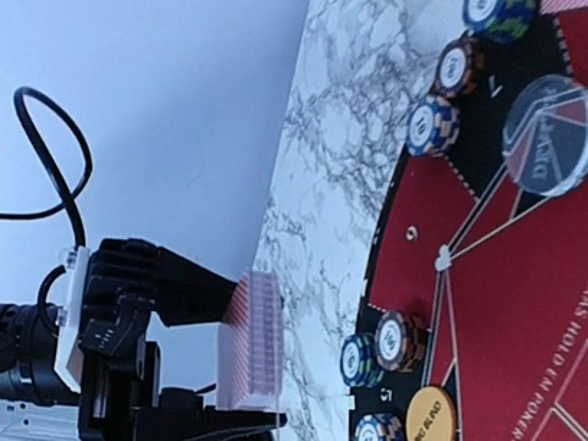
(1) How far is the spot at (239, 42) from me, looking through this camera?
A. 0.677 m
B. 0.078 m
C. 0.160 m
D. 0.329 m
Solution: A. 0.677 m
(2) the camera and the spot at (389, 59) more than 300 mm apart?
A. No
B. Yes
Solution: B. Yes
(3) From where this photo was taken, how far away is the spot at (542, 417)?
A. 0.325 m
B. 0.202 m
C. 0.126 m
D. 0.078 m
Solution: B. 0.202 m
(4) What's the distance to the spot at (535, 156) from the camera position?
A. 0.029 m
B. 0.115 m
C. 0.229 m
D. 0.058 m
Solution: C. 0.229 m
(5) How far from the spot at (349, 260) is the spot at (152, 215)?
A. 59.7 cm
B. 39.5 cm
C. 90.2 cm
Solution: B. 39.5 cm
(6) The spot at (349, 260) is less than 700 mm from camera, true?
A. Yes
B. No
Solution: A. Yes
